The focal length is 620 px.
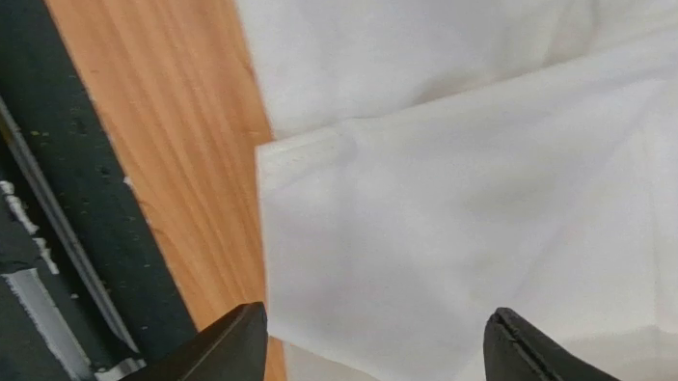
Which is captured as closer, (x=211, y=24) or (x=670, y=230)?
(x=211, y=24)

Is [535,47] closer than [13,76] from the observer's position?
Yes

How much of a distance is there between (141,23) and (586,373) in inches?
6.46

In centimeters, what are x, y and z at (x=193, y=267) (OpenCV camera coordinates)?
(-5.5, 3.0, 24.1)

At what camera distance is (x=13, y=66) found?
223mm

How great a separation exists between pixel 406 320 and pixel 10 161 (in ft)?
0.505

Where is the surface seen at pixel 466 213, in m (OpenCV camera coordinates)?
(0.046, 0.009, 0.224)

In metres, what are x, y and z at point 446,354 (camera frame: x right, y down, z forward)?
(0.043, 0.066, 0.243)

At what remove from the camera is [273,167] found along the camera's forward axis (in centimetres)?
21.9

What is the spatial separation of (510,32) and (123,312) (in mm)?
195

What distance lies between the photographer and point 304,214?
22.4 centimetres

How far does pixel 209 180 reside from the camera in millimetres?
223

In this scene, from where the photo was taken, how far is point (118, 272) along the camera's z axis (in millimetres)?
263

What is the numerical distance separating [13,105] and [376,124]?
12.9cm

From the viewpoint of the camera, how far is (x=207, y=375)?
0.329ft

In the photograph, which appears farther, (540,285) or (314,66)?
(540,285)

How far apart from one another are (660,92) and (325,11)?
0.116 m

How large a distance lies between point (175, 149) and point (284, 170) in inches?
1.49

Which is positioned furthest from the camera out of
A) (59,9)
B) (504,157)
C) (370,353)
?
(370,353)

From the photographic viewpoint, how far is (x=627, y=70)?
205mm

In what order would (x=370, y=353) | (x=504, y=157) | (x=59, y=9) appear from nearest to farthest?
(x=59, y=9), (x=504, y=157), (x=370, y=353)

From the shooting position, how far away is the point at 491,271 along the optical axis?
23.5cm

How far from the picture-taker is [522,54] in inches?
7.97
